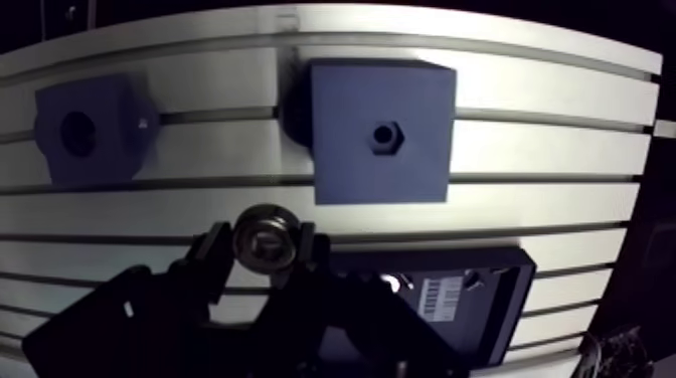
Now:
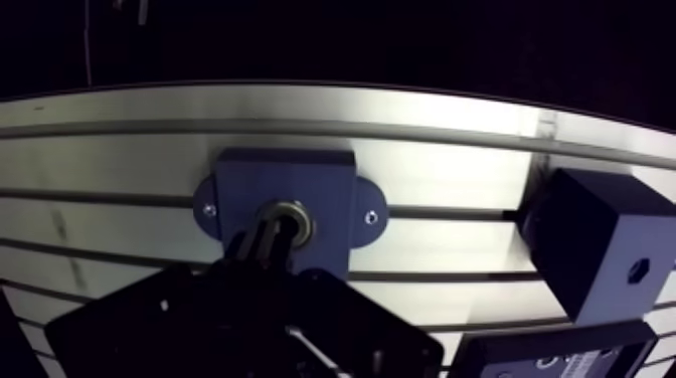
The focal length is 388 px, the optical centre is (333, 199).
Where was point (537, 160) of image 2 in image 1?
[284, 54]
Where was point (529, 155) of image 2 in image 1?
[274, 50]
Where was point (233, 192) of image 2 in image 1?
[43, 115]
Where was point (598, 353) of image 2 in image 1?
[460, 284]
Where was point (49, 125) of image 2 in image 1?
out of view
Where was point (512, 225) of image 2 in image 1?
[276, 122]
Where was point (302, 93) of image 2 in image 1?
[87, 37]
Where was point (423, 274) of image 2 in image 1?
[208, 182]
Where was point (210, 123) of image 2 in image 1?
[42, 72]
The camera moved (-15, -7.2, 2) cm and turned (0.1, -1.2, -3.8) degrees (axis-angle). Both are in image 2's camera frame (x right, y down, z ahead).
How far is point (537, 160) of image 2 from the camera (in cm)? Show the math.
In image 1: (284, 54)
Lens distortion: too large to triangulate
Depth by eye ≈ 22.0 cm
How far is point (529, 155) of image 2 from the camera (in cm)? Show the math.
In image 1: (274, 50)
Lens distortion: too large to triangulate
Depth by eye ≈ 21.9 cm
